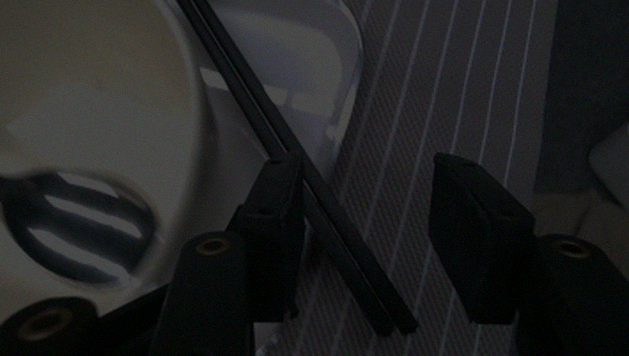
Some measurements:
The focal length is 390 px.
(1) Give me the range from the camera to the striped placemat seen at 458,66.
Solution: It's about 166 millimetres away.
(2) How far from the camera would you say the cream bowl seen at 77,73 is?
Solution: It's roughly 148 millimetres from the lens.
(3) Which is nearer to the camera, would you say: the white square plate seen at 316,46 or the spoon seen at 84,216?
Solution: It looks like the spoon is nearer.
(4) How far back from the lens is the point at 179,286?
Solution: The camera is 62 millimetres from the point at 179,286.
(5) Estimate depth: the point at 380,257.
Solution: Estimated at 149 millimetres.
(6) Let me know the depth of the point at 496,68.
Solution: 167 millimetres or so.
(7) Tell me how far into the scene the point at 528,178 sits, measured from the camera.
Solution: Depth: 158 millimetres.
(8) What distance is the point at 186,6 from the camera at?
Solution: Depth: 164 millimetres.
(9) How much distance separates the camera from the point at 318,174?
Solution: 147 millimetres from the camera.
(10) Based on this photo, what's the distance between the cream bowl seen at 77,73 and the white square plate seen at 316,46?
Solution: Best guess: 94 millimetres.
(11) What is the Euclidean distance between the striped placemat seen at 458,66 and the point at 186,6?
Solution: Somewhere around 120 millimetres.
